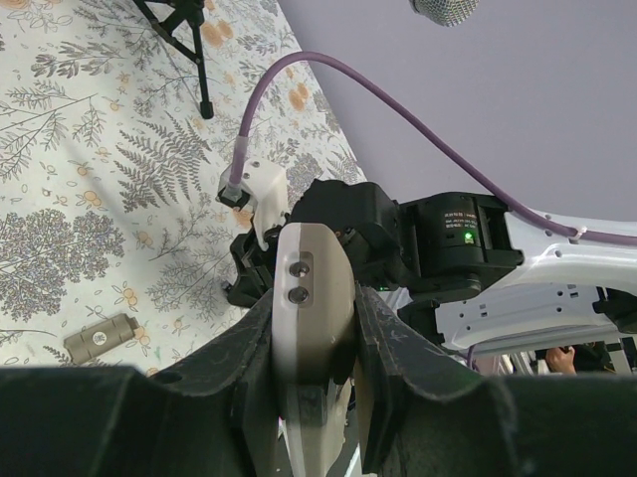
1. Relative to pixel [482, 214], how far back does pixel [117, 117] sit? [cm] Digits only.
10.4
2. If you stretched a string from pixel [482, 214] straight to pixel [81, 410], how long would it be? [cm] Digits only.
34.5
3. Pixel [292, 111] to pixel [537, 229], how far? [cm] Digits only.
48.0
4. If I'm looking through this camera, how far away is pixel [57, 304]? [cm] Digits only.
34.6
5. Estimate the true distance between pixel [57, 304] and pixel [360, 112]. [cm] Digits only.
65.2
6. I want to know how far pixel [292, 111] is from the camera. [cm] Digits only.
72.0
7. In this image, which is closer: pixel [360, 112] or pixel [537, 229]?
pixel [537, 229]
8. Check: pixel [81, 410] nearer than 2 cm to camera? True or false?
False
